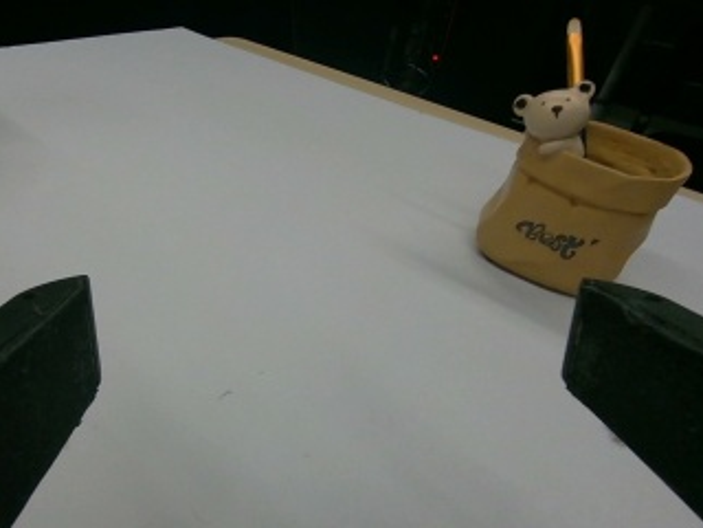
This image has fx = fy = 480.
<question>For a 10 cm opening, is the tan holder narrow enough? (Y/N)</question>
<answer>Y</answer>
